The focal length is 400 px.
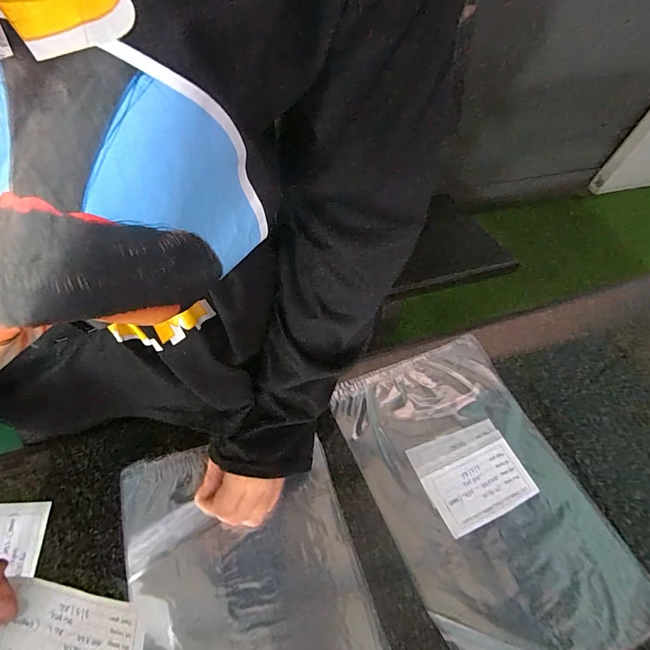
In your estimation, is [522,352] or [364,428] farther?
[522,352]

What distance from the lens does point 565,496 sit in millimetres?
439

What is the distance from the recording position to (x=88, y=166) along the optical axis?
0.102 metres

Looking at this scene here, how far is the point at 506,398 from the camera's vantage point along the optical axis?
1.600ft

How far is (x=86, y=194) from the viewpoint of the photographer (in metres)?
0.106

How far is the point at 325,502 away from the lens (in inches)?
15.75

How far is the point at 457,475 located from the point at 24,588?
1.246ft

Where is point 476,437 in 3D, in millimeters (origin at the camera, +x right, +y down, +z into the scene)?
(157, 120, 458)

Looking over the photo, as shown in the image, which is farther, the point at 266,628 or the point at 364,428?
the point at 364,428

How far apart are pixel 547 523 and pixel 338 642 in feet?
0.753

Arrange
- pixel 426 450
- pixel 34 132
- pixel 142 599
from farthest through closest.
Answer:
pixel 426 450, pixel 142 599, pixel 34 132

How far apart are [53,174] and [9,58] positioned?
30 millimetres

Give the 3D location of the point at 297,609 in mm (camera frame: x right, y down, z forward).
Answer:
(-28, 249, 359)

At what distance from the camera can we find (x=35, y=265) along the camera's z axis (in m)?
0.113

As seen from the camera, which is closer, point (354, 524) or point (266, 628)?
point (266, 628)

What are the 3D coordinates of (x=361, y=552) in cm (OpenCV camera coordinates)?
(3.0, 21.0, 38.4)

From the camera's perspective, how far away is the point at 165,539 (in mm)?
362

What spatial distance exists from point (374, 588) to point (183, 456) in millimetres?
211

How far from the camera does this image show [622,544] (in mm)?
423

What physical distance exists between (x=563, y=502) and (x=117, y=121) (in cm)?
49.7

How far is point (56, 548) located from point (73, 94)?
0.409 m

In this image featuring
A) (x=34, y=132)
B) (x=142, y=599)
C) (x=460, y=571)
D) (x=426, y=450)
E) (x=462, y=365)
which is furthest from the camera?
(x=462, y=365)

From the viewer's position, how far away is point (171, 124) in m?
0.105
